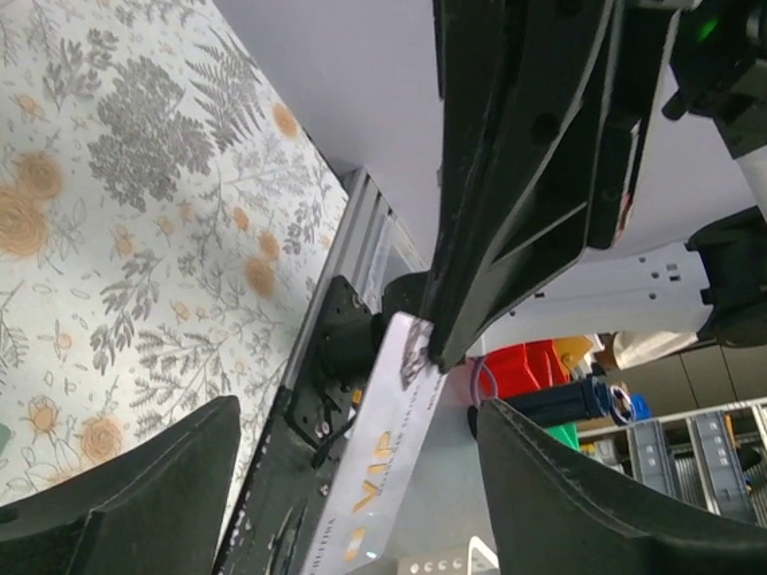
Is the fingertip distance to the silver card shorter than 3 in? -> Yep
